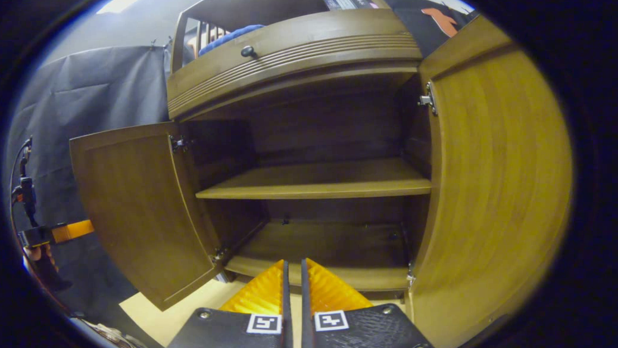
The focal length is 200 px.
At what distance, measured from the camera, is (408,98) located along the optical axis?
30.5 centimetres

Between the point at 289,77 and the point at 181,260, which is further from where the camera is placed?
the point at 181,260

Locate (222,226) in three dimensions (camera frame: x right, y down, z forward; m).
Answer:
(-0.227, 0.156, 0.448)

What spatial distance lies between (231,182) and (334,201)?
33.1cm

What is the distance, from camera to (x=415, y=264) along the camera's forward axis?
0.965 feet

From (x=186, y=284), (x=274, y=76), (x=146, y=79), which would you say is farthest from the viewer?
(x=146, y=79)

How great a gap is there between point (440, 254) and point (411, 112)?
28.9cm

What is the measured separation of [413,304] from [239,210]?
1.738 feet

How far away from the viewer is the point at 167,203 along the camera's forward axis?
0.979 ft

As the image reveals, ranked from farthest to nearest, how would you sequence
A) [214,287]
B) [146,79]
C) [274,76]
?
[146,79], [214,287], [274,76]

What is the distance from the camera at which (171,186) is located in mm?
313

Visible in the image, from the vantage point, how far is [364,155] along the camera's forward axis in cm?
50.1

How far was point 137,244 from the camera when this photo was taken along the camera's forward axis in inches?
8.52

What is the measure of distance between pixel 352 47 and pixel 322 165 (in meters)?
0.327

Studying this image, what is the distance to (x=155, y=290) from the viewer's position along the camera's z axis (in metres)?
0.215

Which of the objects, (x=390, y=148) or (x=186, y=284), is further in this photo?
(x=390, y=148)

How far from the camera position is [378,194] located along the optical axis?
0.901ft

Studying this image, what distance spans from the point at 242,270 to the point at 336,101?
21.95 inches

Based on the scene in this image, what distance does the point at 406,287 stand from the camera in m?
0.296

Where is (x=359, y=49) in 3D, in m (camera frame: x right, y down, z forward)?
(0.076, -0.196, 0.204)

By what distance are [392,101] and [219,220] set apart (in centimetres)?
57.7

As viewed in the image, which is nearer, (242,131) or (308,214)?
(242,131)

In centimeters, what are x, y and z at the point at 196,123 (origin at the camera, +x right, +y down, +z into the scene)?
(-26.2, -14.1, 37.8)
